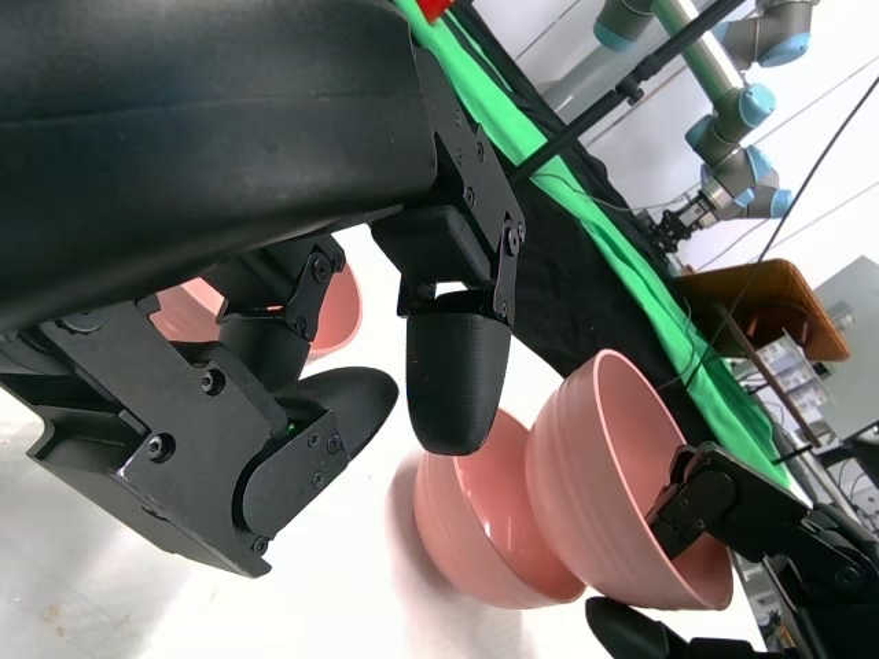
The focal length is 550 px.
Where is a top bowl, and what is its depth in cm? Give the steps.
Pixel: (599, 483)
Edge pixels: (570, 376), (660, 609)
Apparent size = √((660 − 570)² + (609 − 376)²) = 250 px
Actual size ≈ 10.4 cm
Depth = focal length × actual size ÷ apparent size = 550 × 10.4 ÷ 250 = 22.9 cm
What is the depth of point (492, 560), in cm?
25.3
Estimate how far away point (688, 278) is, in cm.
124.8
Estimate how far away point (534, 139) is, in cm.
94.0
